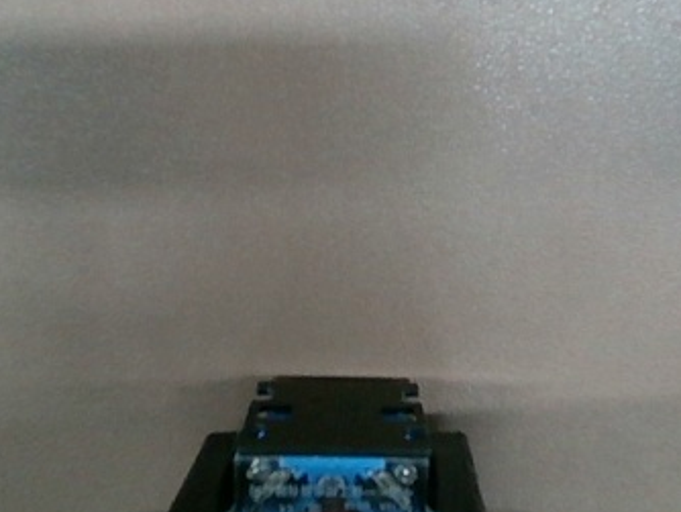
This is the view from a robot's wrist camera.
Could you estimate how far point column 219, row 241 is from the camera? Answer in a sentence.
It's 15.6 cm away.
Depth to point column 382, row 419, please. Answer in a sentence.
That's 15.0 cm.
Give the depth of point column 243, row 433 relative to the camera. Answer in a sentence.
It's 14.7 cm away.
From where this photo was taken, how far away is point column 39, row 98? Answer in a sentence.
It's 15.0 cm away.
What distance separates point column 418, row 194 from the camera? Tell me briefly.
Close to 15.3 cm.
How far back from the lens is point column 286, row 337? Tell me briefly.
Depth: 16.1 cm.
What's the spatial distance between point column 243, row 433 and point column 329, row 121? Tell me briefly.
Around 6.0 cm, point to point.
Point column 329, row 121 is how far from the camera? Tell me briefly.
15.0 cm from the camera.
